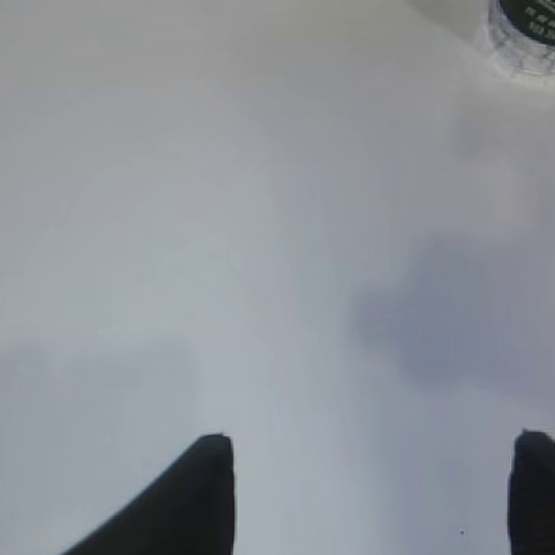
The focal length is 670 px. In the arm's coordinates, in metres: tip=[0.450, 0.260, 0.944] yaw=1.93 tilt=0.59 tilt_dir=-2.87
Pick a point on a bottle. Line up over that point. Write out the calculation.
Bottle: at (543, 37)
Going straight down, the gripper lands at: (342, 467)
Offset right in the image: about 0.086 m
Offset up in the image: about 0.187 m
Image right, in the arm's axes = (cos(yaw), sin(yaw)) = (cos(1.93), sin(1.93)) = (-0.352, 0.936)
Image up, in the arm's axes = (-sin(yaw), cos(yaw)) = (-0.936, -0.352)
Move = offset right * image right + offset up * image up = 0.086 * (-0.352, 0.936) + 0.187 * (-0.936, -0.352) = (-0.205, 0.015) m
Goal = tip + move = (0.450, 0.260) + (-0.205, 0.015) = (0.245, 0.275) m
Length of the move = sqrt((-0.205)^2 + 0.015^2) = 0.206 m
Lined up to begin with (within 0.02 m)? 0.206 >= 0.02, so no
